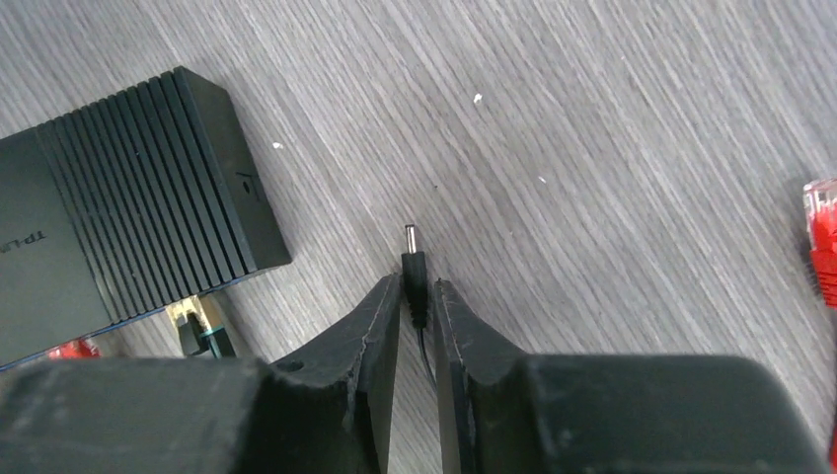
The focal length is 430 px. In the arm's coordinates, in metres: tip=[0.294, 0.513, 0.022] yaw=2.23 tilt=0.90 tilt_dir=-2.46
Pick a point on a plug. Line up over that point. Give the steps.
Plug: pixel (412, 259)
Spot straight below the gripper: (411, 286)
Offset right in the image: about 0.000 m
Offset up in the image: about 0.010 m
Image right, in the arm's axes = (cos(yaw), sin(yaw)) = (cos(2.23), sin(2.23)) = (-0.612, 0.790)
Image up, in the arm's axes = (-sin(yaw), cos(yaw)) = (-0.790, -0.612)
Move = offset right * image right + offset up * image up = 0.000 * (-0.612, 0.790) + 0.010 * (-0.790, -0.612) = (-0.008, -0.006) m
Goal = tip + move = (0.294, 0.513) + (-0.008, -0.006) = (0.286, 0.507) m
Distance to move = sqrt((-0.008)^2 + (-0.006)^2) = 0.010 m
Already lined up (within 0.02 m)? 0.010 < 0.02, so yes
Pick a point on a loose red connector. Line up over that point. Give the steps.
Loose red connector: pixel (817, 232)
Spot straight below the gripper: (411, 286)
Offset right in the image: about 0.134 m
Offset up in the image: about 0.019 m
Image right, in the arm's axes = (cos(yaw), sin(yaw)) = (cos(2.23), sin(2.23)) = (-0.612, 0.790)
Image up, in the arm's axes = (-sin(yaw), cos(yaw)) = (-0.790, -0.612)
Move = offset right * image right + offset up * image up = 0.134 * (-0.612, 0.790) + 0.019 * (-0.790, -0.612) = (-0.097, 0.094) m
Goal = tip + move = (0.294, 0.513) + (-0.097, 0.094) = (0.197, 0.607) m
Distance to move = sqrt((-0.097)^2 + 0.094^2) = 0.135 m
Already lined up (within 0.02 m)? 0.135 >= 0.02, so no
